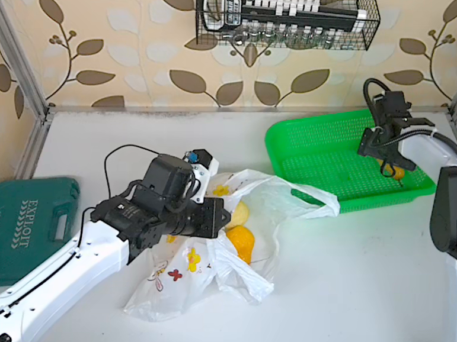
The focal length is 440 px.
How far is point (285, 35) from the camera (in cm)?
90.4
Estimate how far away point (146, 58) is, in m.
1.145
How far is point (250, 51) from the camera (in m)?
1.130
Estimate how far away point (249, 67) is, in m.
1.168
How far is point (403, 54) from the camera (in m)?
1.132
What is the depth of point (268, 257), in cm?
94.9
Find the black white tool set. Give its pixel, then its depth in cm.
(226, 6), 85.6 cm
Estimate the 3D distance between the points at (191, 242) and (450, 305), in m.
0.428
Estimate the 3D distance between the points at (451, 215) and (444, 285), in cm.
12.2
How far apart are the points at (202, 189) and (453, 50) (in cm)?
80.2
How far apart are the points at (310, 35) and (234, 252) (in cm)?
47.3
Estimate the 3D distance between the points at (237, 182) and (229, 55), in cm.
41.1
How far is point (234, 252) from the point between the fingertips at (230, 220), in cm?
7.6
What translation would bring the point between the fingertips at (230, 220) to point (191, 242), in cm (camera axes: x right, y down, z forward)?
-7.2, 3.8, -0.9
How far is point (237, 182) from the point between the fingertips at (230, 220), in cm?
9.3
